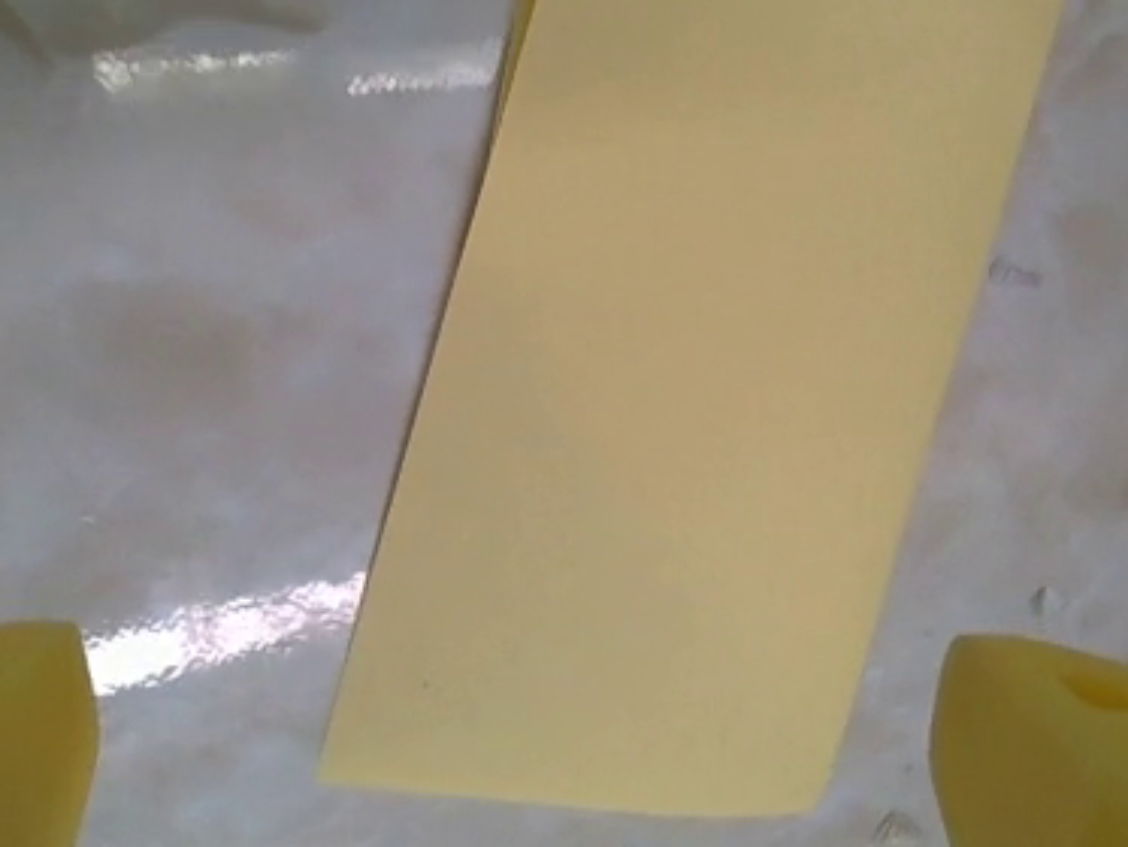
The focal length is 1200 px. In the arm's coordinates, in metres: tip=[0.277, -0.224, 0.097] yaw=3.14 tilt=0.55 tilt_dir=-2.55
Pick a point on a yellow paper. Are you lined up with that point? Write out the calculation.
Yellow paper: pixel (757, 143)
Going straight down, the gripper lands at: (248, 415)
Gap right in the picture ≈ 0.083 m
Gap up in the picture ≈ 0.036 m
Picture right, in the arm's axes = (cos(yaw), sin(yaw)) = (cos(3.14), sin(3.14)) = (-1.000, 0.002)
Picture up, in the arm's axes = (-sin(yaw), cos(yaw)) = (-0.002, -1.000)
Move = gap right × picture right + gap up × picture up = 0.083 × (-1.000, 0.002) + 0.036 × (-0.002, -1.000) = (-0.083, -0.036) m
Target = tip + move = (0.277, -0.224) + (-0.083, -0.036) = (0.194, -0.260) m
Distance to move = √((-0.083)² + (-0.036)²) = 0.090 m
Lined up (within 0.02 m)? 0.090 ≥ 0.02, so no
